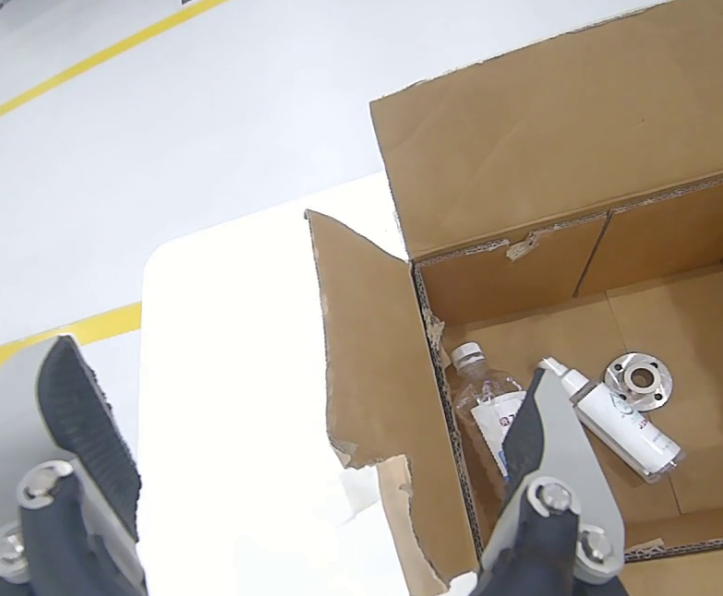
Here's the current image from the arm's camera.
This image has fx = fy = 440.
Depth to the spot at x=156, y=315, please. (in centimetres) 61.4 cm
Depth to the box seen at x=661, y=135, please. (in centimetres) 33.5 cm
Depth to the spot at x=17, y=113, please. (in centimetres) 207.8 cm
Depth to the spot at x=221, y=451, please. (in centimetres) 50.8 cm
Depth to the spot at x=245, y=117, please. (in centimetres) 165.0 cm
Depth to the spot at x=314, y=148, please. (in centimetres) 151.0 cm
